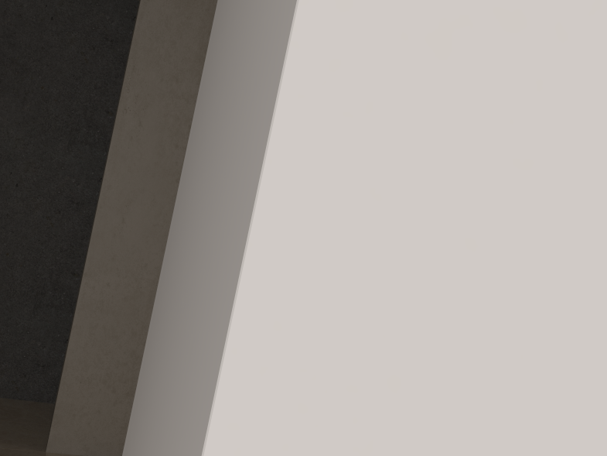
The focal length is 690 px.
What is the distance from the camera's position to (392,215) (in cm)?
64

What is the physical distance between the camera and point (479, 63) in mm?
657

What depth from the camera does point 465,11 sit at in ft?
2.13

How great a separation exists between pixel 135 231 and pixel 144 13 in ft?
3.58

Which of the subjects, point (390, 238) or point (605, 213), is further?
point (605, 213)

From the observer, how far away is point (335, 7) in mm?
612

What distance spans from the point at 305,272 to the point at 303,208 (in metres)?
0.06

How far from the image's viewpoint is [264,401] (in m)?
0.61

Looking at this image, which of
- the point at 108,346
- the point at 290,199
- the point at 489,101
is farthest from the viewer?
the point at 108,346

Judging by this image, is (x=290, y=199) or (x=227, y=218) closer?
(x=290, y=199)

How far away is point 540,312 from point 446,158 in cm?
19

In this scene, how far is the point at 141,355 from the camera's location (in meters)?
3.52

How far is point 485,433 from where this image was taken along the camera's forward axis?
26.9 inches

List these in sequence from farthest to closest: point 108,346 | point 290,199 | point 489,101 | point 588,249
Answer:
point 108,346
point 588,249
point 489,101
point 290,199

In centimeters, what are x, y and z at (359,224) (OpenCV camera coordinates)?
(5, 0, 63)

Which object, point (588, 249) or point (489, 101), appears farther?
point (588, 249)

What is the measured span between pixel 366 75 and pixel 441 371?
29cm

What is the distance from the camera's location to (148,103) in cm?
346

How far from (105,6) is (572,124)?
393cm

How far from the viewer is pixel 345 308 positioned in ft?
2.07

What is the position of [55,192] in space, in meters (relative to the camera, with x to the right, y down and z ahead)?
(-1.48, -0.21, 4.11)

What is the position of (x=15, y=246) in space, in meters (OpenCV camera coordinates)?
(-1.70, 0.11, 4.06)

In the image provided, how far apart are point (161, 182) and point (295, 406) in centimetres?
299
